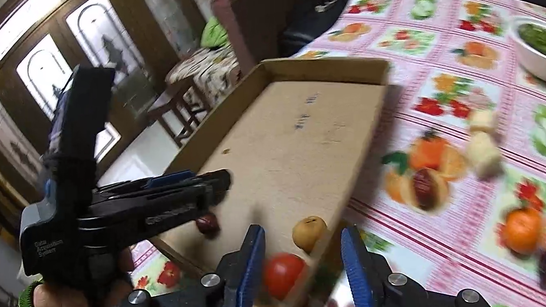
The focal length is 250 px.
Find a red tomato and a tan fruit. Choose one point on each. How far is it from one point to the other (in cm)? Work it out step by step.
Red tomato: pixel (282, 275), depth ~ 16.0 cm
Tan fruit: pixel (309, 234), depth ~ 18.0 cm
Offset in the image plane ~ 3.1 cm
Depth offset = 18.0 - 16.0 = 2.0 cm
Distance = sqrt(offset in the image plane**2 + depth offset**2) = sqrt(3.1**2 + 2.0**2) = 3.7 cm
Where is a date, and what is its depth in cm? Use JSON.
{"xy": [424, 188], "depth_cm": 18.3}
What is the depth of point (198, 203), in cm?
14.3
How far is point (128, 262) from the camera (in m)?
0.128
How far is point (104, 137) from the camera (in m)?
2.289
